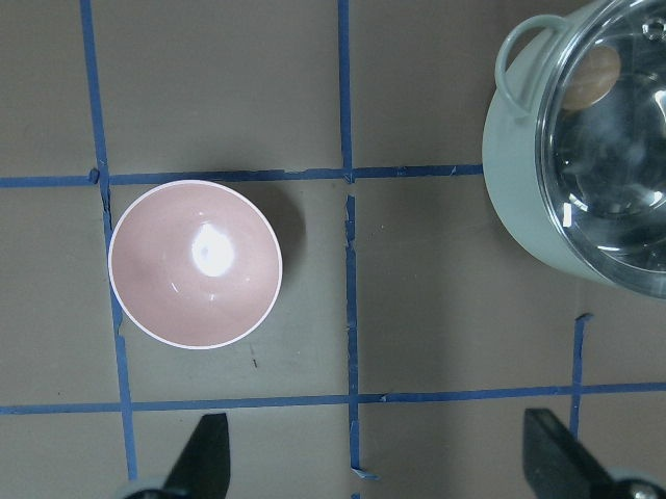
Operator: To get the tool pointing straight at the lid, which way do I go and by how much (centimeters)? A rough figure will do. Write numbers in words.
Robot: Right: twenty-two centimetres, up: fifteen centimetres
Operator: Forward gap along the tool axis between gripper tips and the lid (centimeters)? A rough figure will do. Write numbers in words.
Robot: Twenty-eight centimetres
